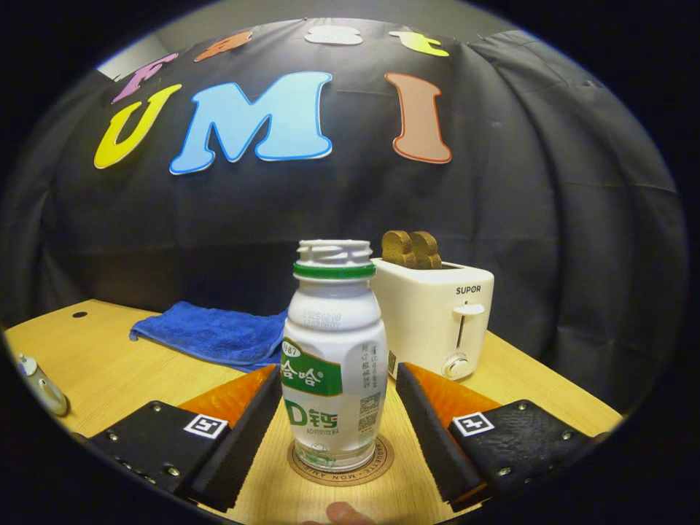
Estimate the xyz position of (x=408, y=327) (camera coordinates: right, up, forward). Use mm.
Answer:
(65, -80, 238)

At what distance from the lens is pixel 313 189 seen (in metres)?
0.413

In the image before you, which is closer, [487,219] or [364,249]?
[364,249]

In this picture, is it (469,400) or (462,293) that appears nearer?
(469,400)

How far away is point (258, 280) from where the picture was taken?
434mm

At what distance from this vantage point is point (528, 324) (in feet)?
1.420

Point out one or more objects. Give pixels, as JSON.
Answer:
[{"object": "coaster", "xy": [344, 478]}, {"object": "water bottle", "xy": [334, 357]}]

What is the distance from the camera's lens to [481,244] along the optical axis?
1.527 ft

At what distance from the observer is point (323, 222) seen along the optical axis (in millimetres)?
424

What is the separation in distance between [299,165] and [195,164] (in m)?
0.232

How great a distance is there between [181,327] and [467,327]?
1.450ft

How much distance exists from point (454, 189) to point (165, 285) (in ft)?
2.334

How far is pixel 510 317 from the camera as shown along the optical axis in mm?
451

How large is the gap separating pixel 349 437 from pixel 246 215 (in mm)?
427

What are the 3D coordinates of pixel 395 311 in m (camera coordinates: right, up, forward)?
(0.054, -0.065, 0.261)

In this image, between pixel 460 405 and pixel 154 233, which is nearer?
pixel 460 405

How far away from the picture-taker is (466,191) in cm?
45.3

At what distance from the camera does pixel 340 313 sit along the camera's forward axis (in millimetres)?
92
